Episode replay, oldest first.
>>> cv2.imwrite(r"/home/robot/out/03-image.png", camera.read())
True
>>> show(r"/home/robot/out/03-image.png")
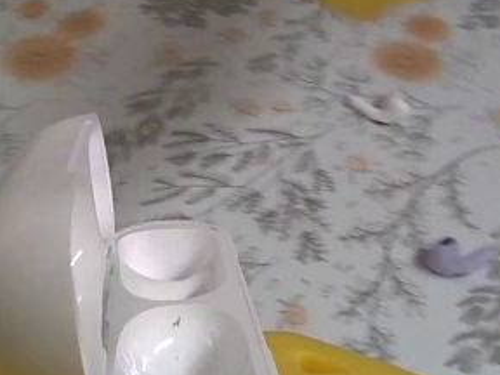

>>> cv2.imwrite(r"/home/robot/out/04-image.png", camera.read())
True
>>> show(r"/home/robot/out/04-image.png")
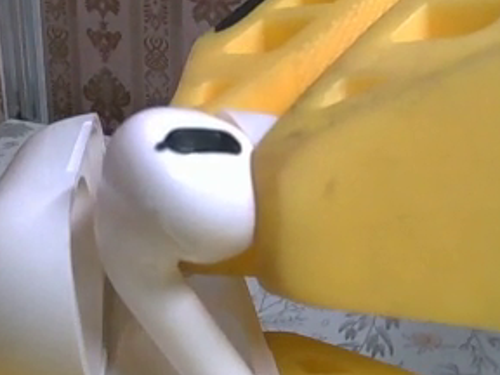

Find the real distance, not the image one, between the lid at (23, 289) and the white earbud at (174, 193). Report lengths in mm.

16 mm.

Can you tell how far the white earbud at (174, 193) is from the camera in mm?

58 mm.

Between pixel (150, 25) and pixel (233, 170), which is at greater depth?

Pixel (150, 25).

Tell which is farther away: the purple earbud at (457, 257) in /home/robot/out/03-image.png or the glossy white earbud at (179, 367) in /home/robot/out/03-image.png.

The purple earbud.

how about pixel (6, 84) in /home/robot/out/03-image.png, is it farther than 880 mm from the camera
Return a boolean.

False

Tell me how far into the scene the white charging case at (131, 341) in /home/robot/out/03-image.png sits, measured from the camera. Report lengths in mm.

75 mm.

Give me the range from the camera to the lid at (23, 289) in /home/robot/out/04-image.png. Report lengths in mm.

60 mm.

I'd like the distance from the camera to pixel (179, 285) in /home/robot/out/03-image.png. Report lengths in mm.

85 mm.

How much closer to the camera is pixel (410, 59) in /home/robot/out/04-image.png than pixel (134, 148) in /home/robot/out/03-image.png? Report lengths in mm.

279 mm.

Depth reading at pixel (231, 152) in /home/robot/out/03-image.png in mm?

350 mm.

